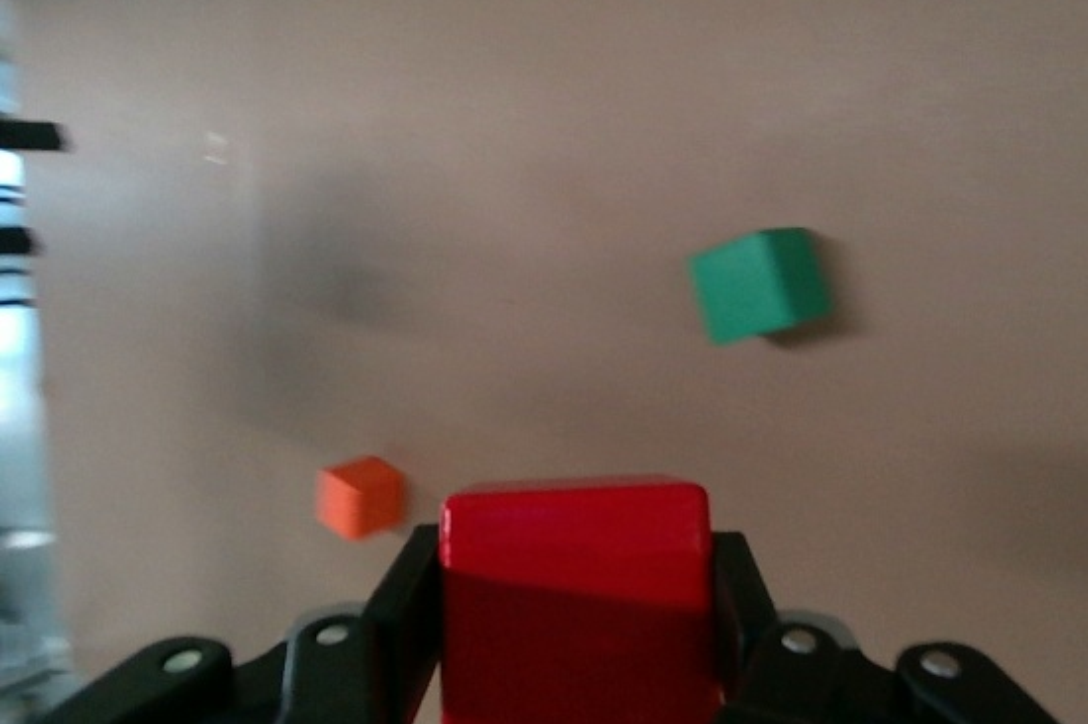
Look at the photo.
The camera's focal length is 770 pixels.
The distance of the orange cube near <361, 497> from the red block near <574, 596> is about 543 millimeters.
In terms of distance to the camera, between the red block near <574, 596> and the orange cube near <361, 497> the larger belongs to the orange cube.
Side to side, the width of the orange cube near <361, 497> is about 83 millimeters.
